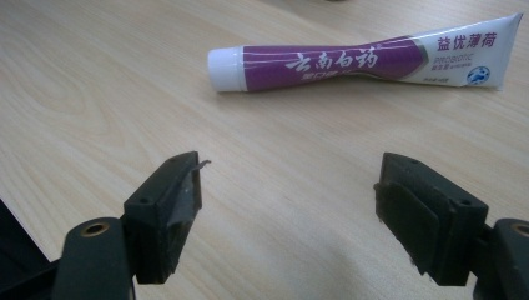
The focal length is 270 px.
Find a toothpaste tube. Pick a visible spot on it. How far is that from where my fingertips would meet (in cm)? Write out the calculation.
Where the fingertips would meet: pixel (285, 165), depth ~ 11.2 cm
Toothpaste tube: pixel (456, 56), depth ~ 16.3 cm
Ahead = object depth - fingertip depth = 16.3 - 11.2 = 5.1 cm
Right of the fingertips ~ 10.8 cm
Down from the fingertips ~ -6.3 cm
Total distance = sqrt(ahead**2 + right**2 + down**2) = sqrt(5.1**2 + 10.8**2 + (-6.3)**2) = 13.5 cm
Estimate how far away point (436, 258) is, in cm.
6.9
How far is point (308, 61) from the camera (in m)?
0.159
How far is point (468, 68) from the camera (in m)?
0.169
